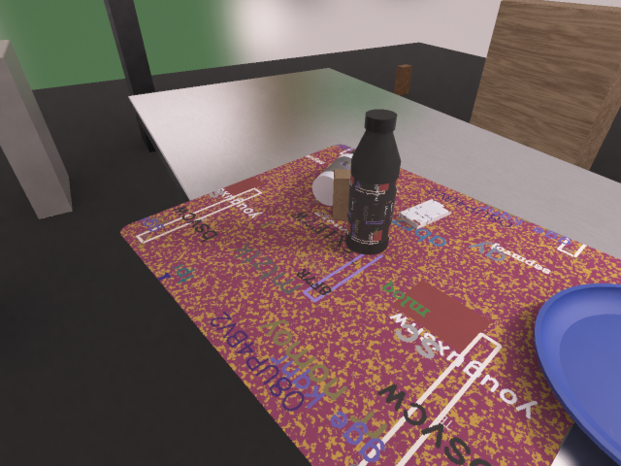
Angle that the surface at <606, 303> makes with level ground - 27°
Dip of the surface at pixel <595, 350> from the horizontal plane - 0°
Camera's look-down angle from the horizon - 37°
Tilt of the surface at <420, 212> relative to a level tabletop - 0°
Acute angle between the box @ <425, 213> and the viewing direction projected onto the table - 57°
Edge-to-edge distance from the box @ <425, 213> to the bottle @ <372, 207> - 42 mm
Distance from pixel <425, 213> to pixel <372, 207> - 126 mm
